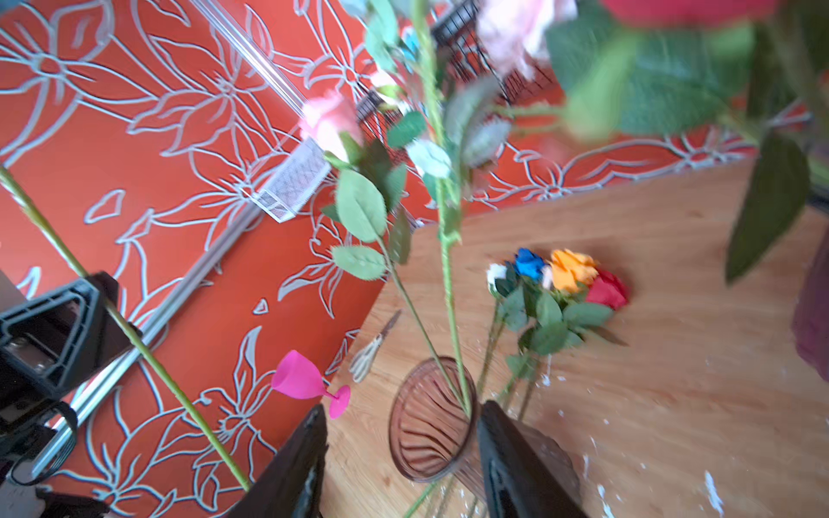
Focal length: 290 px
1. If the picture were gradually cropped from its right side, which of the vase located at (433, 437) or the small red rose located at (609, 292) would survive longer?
the vase
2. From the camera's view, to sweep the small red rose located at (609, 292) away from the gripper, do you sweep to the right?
yes
